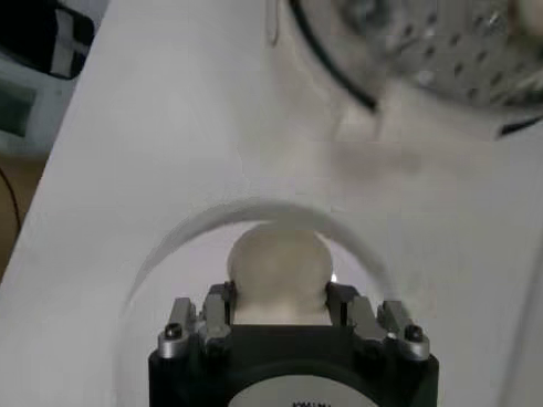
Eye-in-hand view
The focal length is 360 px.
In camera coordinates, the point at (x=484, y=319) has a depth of 0.452 m.
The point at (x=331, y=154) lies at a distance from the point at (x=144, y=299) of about 0.267 m.
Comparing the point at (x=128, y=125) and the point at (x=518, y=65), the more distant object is the point at (x=128, y=125).
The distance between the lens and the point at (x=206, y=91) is 0.420 m.
